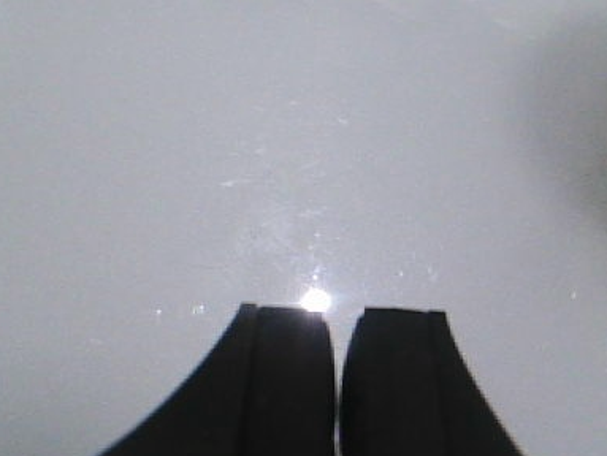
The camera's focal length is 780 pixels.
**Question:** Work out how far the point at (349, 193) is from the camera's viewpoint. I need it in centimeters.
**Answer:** Estimated at 44.1 cm.

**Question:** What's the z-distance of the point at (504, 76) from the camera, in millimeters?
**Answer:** Roughly 494 mm.

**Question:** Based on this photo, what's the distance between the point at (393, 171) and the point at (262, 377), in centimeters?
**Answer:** Approximately 36.1 cm.

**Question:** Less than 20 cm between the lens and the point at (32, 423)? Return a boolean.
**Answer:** false

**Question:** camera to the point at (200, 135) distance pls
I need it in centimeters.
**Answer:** Close to 47.3 cm.

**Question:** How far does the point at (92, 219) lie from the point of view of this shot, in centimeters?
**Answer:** Estimated at 43.7 cm.

